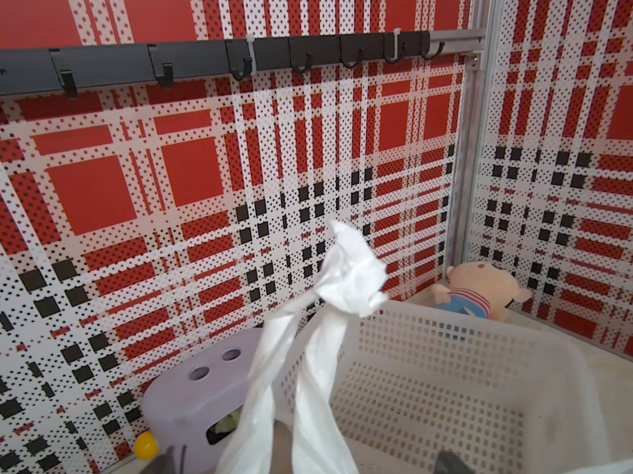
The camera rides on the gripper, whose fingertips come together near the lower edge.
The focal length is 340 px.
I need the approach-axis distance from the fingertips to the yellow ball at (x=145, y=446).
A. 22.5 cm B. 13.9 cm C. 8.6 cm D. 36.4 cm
A

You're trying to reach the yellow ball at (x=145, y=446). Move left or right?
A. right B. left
B

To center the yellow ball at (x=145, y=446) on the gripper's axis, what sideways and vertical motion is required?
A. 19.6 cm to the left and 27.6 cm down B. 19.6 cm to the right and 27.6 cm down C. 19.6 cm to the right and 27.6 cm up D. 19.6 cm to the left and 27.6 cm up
A

